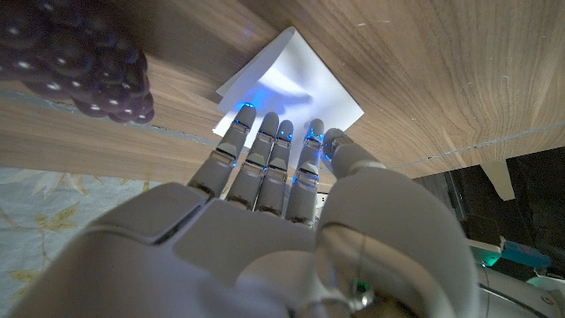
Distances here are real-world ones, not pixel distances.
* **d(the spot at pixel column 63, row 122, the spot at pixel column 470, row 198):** 1.854 metres
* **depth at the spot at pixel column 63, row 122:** 0.220 metres
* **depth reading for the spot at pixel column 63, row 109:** 0.202 metres
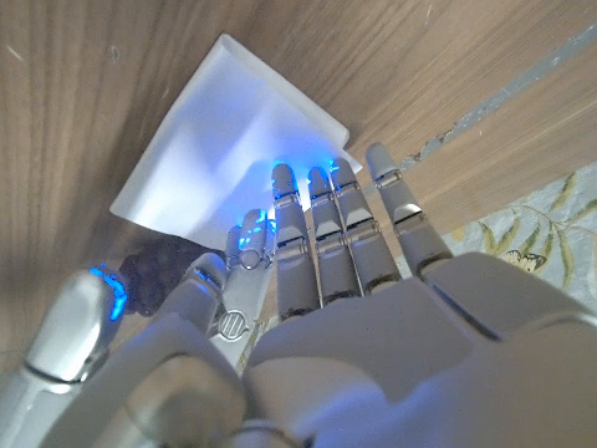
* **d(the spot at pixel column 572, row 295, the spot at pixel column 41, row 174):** 0.532 metres
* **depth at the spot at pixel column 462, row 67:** 0.163 metres
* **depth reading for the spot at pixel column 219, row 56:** 0.129 metres
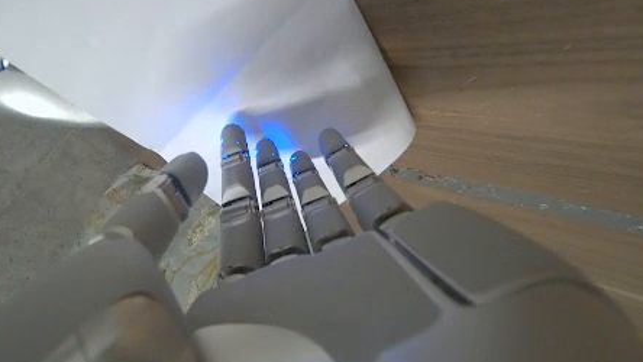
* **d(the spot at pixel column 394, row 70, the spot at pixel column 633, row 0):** 0.098 metres
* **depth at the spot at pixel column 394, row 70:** 0.212 metres
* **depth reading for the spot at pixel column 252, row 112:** 0.178 metres
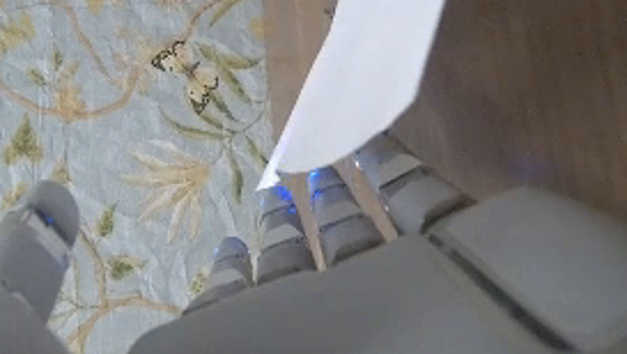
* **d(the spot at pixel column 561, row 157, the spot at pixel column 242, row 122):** 0.456 metres
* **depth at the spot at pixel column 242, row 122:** 0.580 metres
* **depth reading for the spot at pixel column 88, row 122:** 0.545 metres
